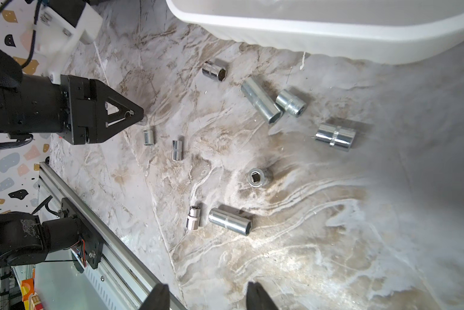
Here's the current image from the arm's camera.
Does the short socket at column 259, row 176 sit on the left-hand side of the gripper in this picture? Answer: no
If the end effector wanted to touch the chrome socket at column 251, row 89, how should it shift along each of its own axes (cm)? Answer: right 4.0 centimeters, up 7.3 centimeters, forward 15.0 centimeters
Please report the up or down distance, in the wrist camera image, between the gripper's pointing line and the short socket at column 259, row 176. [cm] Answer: up 0.5 centimeters
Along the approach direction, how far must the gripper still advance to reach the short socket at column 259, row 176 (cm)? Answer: 10.8 centimeters
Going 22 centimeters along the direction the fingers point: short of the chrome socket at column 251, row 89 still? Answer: no
